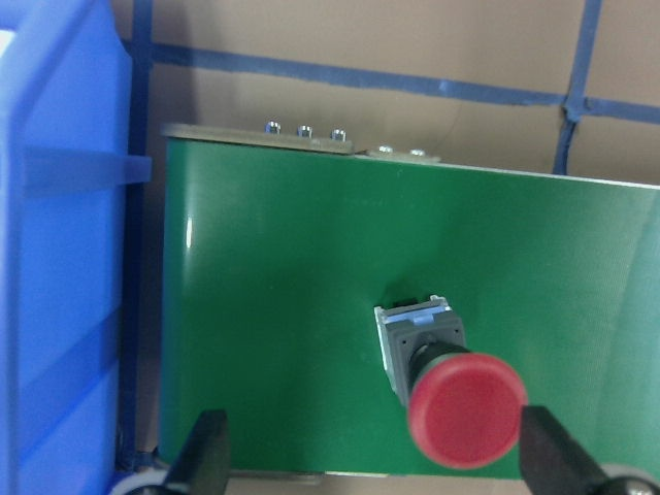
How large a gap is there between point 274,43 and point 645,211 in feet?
0.66

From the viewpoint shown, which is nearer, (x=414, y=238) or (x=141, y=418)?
(x=414, y=238)

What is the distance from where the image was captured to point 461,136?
27.5cm

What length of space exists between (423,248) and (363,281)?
30mm

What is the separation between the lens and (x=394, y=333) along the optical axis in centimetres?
20.1

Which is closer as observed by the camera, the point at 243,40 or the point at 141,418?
the point at 243,40

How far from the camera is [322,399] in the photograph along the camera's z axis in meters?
0.22

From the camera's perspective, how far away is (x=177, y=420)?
0.21m

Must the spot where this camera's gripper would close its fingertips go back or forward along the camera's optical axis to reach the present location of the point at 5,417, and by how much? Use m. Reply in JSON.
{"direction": "back", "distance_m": 0.019}

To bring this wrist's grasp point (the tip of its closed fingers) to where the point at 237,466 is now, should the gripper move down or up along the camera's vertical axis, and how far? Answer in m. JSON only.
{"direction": "down", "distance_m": 0.042}

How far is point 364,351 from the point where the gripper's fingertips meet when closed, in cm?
5.7

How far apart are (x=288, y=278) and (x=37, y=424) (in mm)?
106

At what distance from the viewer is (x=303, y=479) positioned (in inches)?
8.81

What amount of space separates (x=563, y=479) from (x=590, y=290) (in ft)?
0.42

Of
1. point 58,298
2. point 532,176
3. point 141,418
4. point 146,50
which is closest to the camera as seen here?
point 58,298

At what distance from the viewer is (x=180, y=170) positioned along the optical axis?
0.645 ft

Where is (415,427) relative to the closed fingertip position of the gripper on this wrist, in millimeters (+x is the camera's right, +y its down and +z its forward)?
(17, 6, 9)

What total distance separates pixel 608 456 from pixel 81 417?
25.3 cm

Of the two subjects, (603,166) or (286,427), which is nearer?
(286,427)

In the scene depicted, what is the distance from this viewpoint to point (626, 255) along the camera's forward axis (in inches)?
8.62

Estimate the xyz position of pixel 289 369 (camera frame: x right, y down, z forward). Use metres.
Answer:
(-0.020, 0.054, 0.214)

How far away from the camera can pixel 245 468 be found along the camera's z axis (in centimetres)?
22.0

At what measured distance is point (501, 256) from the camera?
214mm

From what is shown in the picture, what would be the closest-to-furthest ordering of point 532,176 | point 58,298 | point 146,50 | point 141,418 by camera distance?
1. point 58,298
2. point 532,176
3. point 146,50
4. point 141,418

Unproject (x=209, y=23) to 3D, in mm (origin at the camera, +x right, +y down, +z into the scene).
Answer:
(-65, -120, 253)

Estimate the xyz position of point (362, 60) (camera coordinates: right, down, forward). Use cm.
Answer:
(1.6, -10.4, 26.3)

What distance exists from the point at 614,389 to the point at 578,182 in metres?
0.10
